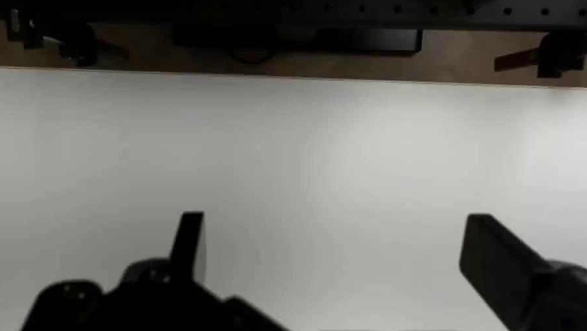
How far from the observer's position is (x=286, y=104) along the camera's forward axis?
0.504m

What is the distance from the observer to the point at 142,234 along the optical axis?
1.694 feet

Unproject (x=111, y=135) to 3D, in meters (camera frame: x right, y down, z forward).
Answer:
(-0.196, -0.033, 0.502)

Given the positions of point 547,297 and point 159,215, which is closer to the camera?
point 547,297

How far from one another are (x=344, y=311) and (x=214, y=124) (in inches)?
9.82

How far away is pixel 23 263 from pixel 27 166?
112mm

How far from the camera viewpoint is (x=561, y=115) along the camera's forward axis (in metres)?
0.514

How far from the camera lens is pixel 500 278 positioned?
0.468ft

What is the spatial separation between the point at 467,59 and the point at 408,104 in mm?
857

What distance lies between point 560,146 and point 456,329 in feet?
0.723

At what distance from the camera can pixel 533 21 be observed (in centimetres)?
49.6

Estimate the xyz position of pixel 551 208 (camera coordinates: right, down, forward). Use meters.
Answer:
(0.266, 0.045, 0.529)

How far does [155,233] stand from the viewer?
51.7 cm

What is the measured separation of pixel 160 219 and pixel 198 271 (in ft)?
1.320

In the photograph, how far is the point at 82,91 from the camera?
19.48 inches

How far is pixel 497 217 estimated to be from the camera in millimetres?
531

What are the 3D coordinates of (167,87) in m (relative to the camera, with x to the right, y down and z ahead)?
(-0.134, -0.083, 0.500)

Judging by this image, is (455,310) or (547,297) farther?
(455,310)

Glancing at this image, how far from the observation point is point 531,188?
526 millimetres

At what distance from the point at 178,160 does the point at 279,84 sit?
0.134 meters

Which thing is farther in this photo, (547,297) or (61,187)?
(61,187)
